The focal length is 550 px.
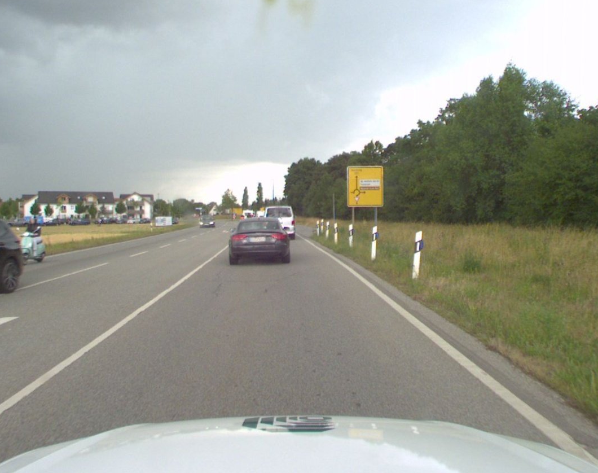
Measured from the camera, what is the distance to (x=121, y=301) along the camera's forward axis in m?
9.84

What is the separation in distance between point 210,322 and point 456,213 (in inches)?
1401

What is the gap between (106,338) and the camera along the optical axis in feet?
22.7

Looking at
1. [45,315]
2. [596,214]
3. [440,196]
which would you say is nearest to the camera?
[45,315]

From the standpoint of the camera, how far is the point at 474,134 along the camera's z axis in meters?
35.2

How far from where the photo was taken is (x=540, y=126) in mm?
31591

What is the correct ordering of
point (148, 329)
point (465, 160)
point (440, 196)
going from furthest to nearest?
point (440, 196), point (465, 160), point (148, 329)

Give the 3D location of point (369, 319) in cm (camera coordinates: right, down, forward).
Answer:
(97, 113, 775)

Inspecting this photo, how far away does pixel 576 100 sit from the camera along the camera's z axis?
34809mm

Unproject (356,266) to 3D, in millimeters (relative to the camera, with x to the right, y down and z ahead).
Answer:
(1529, 794, 14933)

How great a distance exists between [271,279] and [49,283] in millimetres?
5346

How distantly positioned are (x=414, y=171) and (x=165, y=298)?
4140 centimetres

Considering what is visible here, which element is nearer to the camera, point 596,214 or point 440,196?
point 596,214

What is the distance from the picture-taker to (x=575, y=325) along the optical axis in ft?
24.1

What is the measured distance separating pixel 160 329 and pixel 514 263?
30.3ft

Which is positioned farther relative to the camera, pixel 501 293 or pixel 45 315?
pixel 501 293

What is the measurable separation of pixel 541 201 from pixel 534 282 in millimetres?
15728

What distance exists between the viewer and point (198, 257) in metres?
19.8

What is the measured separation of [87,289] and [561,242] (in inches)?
537

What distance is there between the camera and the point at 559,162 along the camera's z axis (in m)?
23.4

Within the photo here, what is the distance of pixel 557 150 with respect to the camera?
82.2ft

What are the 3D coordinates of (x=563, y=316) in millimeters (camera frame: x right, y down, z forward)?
(3568, 1058, 7612)

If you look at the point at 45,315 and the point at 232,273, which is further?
the point at 232,273
